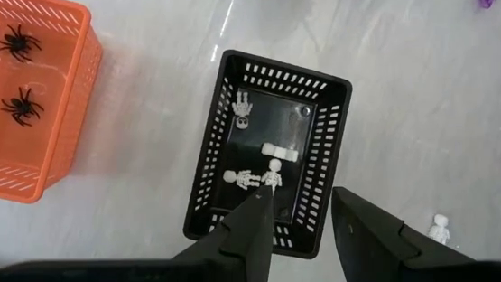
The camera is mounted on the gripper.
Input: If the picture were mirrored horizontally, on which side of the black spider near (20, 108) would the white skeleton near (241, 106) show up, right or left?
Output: left
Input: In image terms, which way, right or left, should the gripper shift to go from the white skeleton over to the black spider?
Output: left
